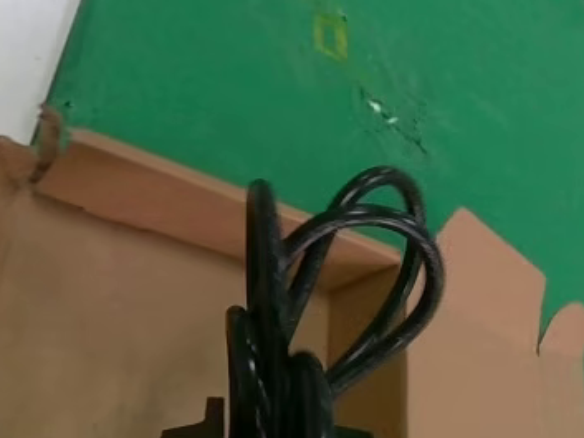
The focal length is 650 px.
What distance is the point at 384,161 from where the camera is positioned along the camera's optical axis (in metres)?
0.46

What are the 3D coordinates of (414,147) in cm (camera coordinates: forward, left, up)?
(48.6, -8.9, 5.3)

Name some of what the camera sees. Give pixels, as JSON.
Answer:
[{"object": "cord", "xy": [323, 286]}]

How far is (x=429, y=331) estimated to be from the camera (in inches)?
14.19

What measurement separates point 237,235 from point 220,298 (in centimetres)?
3.6

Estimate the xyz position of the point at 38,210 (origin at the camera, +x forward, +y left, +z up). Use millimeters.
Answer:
(289, 117, 4)

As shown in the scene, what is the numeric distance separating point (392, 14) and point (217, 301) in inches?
12.50

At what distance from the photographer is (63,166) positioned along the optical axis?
10.42 inches

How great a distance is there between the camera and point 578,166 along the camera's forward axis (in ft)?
2.05

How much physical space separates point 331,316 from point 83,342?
0.14m

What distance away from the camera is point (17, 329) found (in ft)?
0.87

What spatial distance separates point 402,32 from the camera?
53.5 cm

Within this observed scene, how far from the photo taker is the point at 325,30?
476 mm

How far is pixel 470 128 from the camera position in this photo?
21.28 inches

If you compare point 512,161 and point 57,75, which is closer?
point 57,75

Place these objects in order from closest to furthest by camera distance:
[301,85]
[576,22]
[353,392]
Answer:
[353,392]
[301,85]
[576,22]

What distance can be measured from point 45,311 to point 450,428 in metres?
0.22

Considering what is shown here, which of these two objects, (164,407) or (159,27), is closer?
(164,407)
